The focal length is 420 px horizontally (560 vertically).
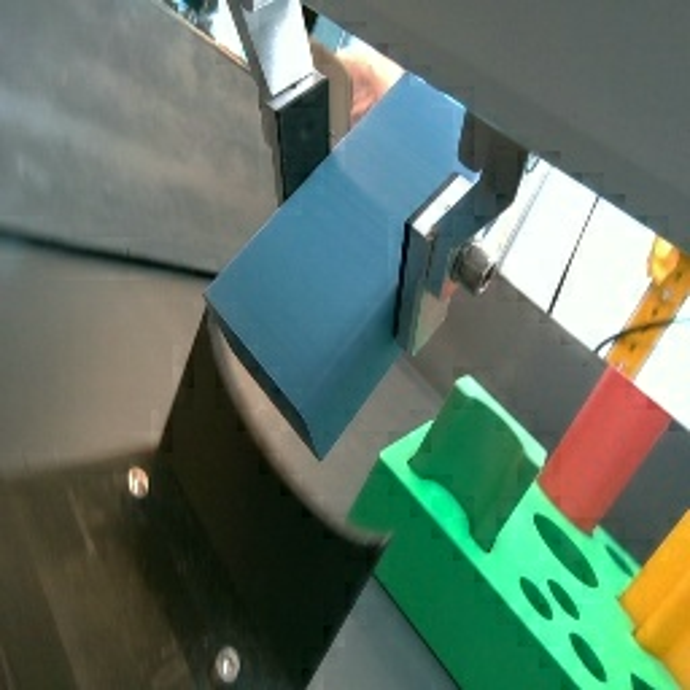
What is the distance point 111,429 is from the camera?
225 mm

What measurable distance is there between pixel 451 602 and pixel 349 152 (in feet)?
0.634

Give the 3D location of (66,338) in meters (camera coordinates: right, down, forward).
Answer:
(-0.165, -0.003, 0.253)

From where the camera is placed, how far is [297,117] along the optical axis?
131 millimetres

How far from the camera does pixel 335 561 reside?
16.3 centimetres

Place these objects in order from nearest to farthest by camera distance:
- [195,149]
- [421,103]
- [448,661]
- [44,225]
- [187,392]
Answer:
[421,103]
[187,392]
[448,661]
[44,225]
[195,149]

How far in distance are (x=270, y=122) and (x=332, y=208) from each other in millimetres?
28

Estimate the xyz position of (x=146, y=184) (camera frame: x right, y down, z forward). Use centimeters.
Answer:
(-17.1, -10.8, 37.5)

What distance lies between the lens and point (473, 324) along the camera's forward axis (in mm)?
565

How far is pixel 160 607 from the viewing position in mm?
166

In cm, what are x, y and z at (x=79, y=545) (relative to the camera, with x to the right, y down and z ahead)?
(-10.2, 6.0, 16.6)

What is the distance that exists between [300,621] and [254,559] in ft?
0.095

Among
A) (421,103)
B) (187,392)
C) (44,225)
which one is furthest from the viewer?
(44,225)

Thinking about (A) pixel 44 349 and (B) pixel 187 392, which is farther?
(A) pixel 44 349

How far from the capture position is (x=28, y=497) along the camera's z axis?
0.550 feet

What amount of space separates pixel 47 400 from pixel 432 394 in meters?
0.446

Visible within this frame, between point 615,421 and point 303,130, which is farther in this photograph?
point 615,421

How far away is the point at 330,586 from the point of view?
164mm

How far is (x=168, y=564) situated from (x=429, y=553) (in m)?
0.141

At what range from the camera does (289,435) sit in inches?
12.39

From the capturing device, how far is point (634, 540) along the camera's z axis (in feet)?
1.494

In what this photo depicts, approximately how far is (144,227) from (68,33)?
0.126 m

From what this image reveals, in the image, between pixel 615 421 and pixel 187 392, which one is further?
pixel 615 421
